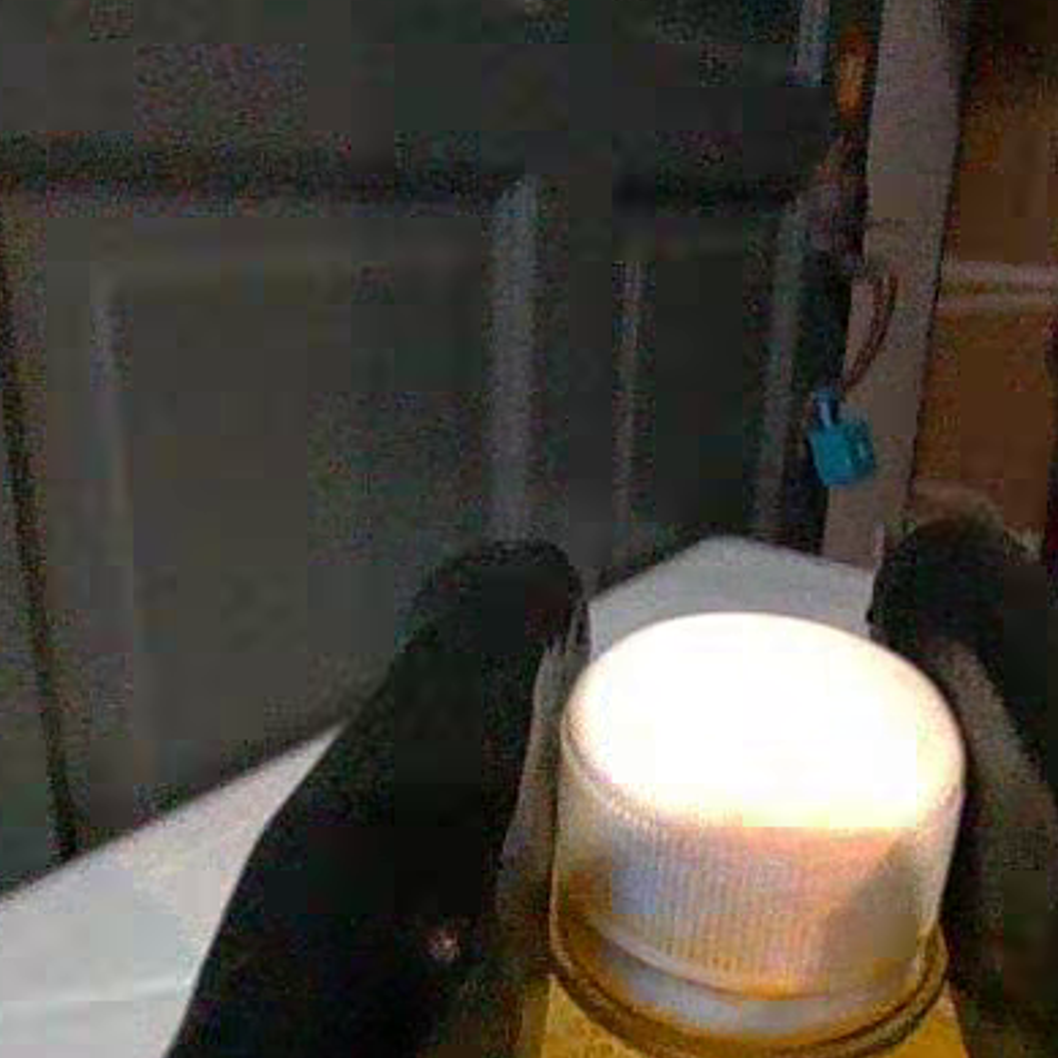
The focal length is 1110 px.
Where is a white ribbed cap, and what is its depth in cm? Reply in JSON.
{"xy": [760, 768], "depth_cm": 6.9}
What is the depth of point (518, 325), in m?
0.55
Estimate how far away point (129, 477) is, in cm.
37.5
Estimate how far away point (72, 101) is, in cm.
32.9
